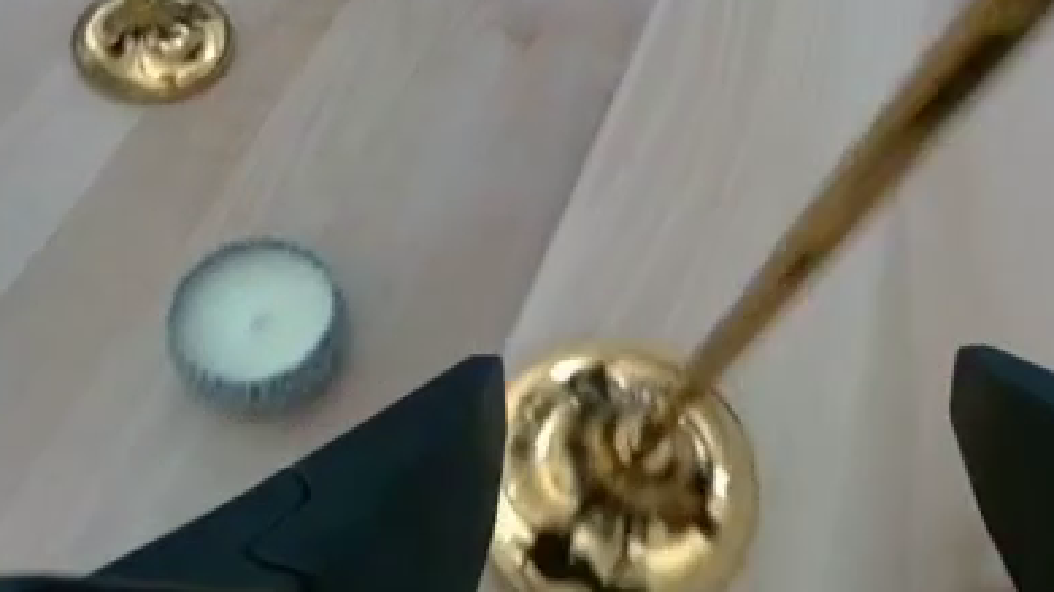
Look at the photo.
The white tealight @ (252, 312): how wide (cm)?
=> 5.7 cm
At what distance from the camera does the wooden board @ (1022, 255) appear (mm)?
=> 268 mm
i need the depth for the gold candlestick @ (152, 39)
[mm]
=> 392 mm
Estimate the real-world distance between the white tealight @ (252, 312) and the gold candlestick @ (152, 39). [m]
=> 0.155 m
